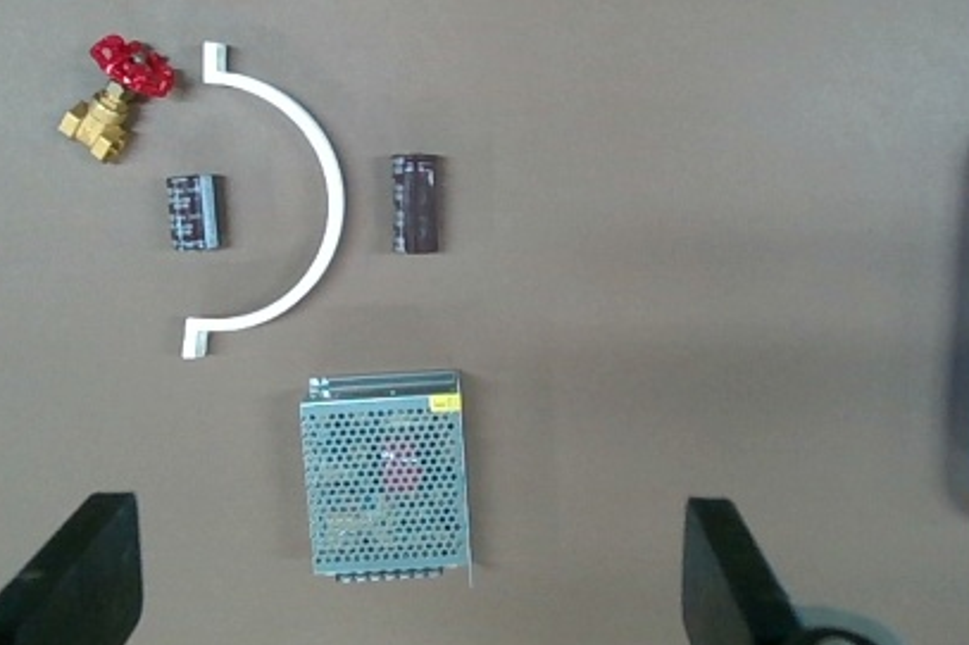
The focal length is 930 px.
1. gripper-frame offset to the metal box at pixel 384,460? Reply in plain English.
The hand-frame displacement from the fingertips to the metal box at pixel 384,460 is 0.043 metres to the left, 0.135 metres down and 0.394 metres forward.
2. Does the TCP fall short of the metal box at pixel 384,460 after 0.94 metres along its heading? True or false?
False
